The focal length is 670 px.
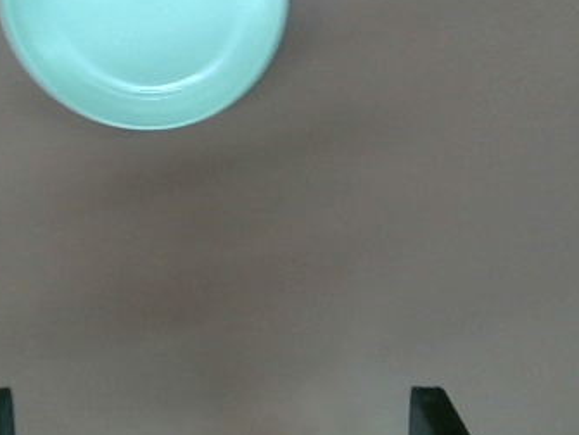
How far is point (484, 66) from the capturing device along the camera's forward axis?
1.730ft

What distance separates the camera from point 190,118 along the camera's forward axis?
48.9 cm

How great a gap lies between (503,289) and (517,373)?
0.313 feet

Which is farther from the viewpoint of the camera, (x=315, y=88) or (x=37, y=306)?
(x=37, y=306)

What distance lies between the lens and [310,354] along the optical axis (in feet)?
2.032

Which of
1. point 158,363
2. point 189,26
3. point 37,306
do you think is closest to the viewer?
point 189,26

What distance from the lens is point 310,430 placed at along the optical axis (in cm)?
65.6

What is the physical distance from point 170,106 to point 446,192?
0.242 m

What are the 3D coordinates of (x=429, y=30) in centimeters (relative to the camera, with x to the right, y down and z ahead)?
(10.8, -14.5, 50.9)

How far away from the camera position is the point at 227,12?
47.9cm

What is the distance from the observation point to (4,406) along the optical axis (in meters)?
0.146

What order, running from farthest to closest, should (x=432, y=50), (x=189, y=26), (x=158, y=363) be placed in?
(x=158, y=363) → (x=432, y=50) → (x=189, y=26)

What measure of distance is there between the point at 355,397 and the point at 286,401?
6.5 centimetres

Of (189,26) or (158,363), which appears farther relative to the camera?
(158,363)

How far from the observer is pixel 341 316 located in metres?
0.607

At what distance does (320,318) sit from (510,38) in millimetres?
284

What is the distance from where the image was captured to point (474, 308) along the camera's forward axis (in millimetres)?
621

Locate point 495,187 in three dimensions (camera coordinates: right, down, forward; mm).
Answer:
(173, -27, 574)

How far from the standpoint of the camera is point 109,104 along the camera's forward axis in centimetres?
48.4

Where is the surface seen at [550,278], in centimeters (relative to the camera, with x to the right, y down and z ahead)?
(23.3, 5.3, 61.8)

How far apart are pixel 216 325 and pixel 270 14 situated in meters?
0.274

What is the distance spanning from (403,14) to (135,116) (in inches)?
8.53

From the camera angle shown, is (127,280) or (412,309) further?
(412,309)
